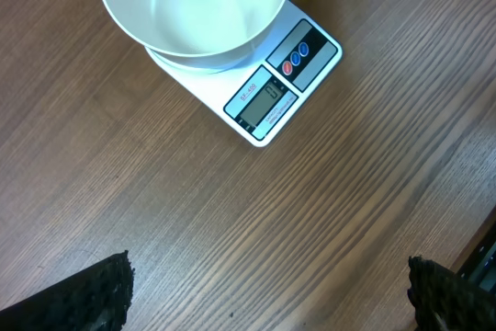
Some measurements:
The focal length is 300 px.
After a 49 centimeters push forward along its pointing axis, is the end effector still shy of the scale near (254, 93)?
Nope.
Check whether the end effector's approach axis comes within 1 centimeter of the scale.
Nope.
